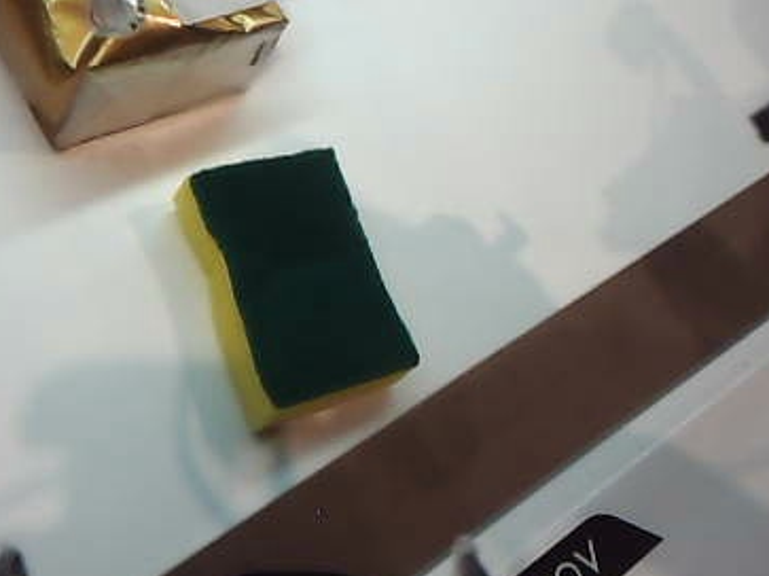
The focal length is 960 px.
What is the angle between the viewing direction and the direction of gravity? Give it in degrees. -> 35
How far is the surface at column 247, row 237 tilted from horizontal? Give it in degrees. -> 6
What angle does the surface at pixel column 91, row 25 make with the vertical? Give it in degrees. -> 66
